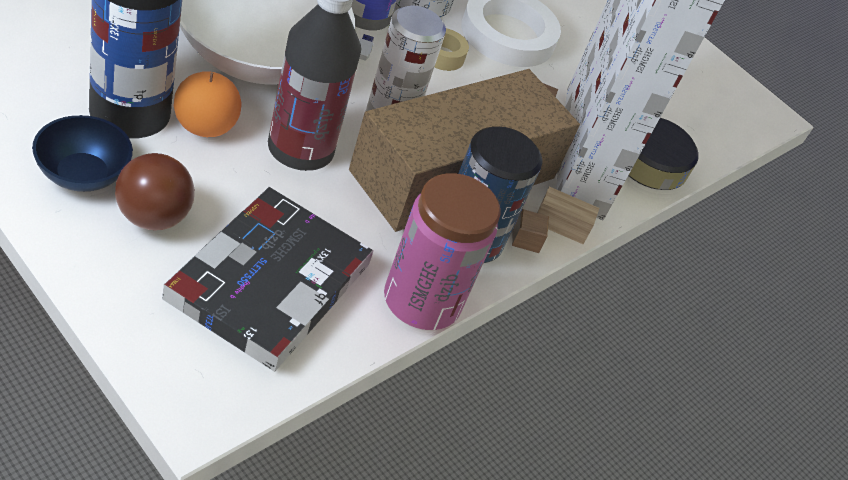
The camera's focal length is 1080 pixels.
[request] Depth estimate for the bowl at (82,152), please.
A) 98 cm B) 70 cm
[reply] A) 98 cm
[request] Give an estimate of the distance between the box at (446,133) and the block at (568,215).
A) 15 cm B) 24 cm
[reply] A) 15 cm
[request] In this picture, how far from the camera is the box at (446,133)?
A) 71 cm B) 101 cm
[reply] B) 101 cm
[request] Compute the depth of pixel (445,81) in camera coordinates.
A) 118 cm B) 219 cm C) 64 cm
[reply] A) 118 cm
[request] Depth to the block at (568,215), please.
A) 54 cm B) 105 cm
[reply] B) 105 cm
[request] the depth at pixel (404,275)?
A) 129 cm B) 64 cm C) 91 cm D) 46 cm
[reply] C) 91 cm
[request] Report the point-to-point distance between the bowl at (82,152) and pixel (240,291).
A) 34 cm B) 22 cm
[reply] B) 22 cm
